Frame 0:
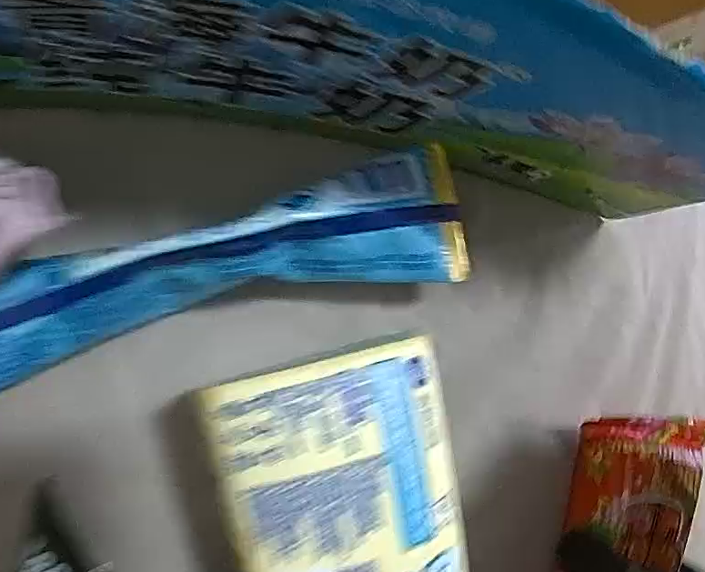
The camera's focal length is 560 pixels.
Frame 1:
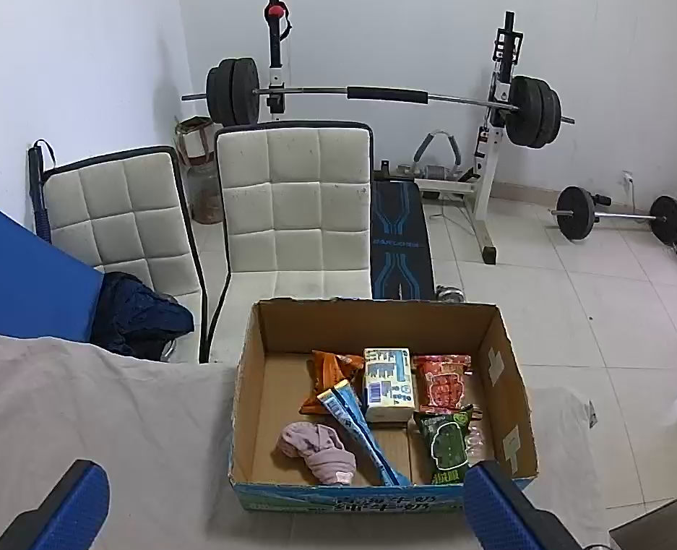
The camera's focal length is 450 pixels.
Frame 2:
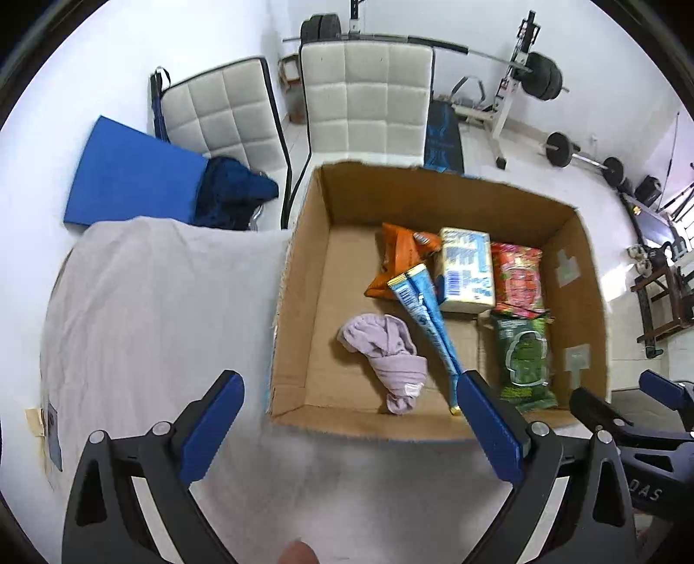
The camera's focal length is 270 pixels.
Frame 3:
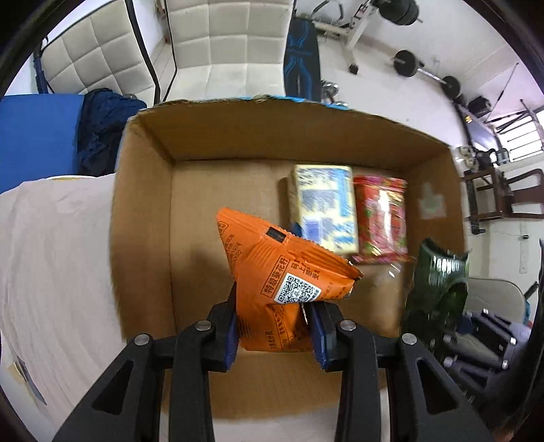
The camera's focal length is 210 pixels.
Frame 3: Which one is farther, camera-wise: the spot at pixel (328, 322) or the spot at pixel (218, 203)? spot at pixel (218, 203)
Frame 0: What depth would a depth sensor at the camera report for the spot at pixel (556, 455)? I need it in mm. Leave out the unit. 223
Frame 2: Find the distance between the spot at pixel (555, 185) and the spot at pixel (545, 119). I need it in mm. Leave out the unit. 731
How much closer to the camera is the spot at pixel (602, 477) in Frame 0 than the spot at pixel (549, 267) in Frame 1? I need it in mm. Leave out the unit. 2150
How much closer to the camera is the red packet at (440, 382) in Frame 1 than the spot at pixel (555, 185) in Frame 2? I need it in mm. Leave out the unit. 925
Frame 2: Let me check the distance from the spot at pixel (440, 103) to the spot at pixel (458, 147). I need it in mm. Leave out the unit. 574
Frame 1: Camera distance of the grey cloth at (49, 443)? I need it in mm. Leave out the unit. 585
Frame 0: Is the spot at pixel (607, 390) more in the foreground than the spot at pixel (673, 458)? no
